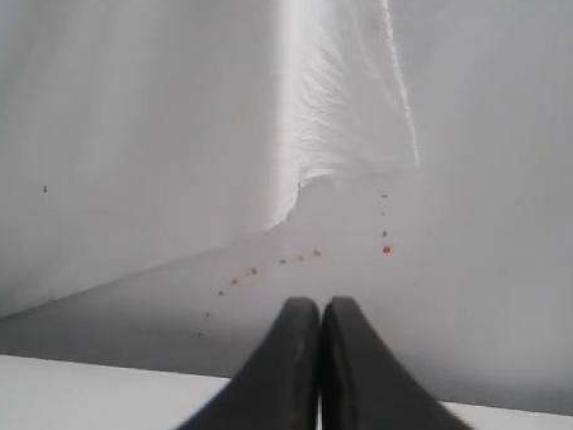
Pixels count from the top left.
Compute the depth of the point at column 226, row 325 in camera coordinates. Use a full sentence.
In this image, the depth of the point at column 226, row 325 is roughly 30.5 inches.
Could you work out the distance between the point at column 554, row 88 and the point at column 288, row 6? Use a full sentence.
Measured in 3D, the distance from the point at column 554, row 88 to the point at column 288, row 6 is 10.8 inches.
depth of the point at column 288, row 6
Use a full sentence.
The point at column 288, row 6 sits 23.9 inches from the camera.
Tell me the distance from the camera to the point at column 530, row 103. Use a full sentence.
The image puts the point at column 530, row 103 at a depth of 24.3 inches.
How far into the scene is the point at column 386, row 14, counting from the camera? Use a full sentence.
The estimated depth of the point at column 386, row 14 from the camera is 24.5 inches.
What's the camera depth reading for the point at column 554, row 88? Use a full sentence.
The point at column 554, row 88 is at a depth of 23.9 inches.
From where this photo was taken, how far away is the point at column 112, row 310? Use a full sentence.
The image puts the point at column 112, row 310 at a depth of 31.9 inches.
